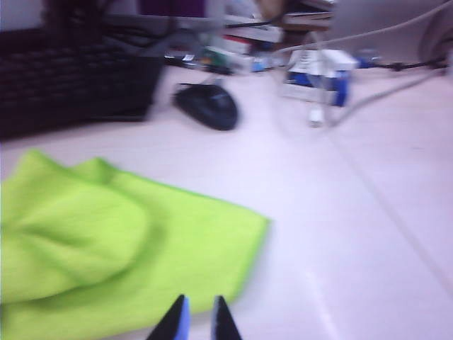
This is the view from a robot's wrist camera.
Q: Distance from the jaw tips to the rag located at (x=121, y=248) along the approach axis? Measure in m.
A: About 0.108 meters, forward only.
Q: To get my fingers lined up with the rag located at (x=121, y=248), which way and how far do I move sideways? Measure in m.
A: Should be 0.070 meters to the left.
Q: Distance the end effector must still advance to draw even with the mouse located at (x=207, y=105)? Measure in m.
A: 0.321 meters ahead.
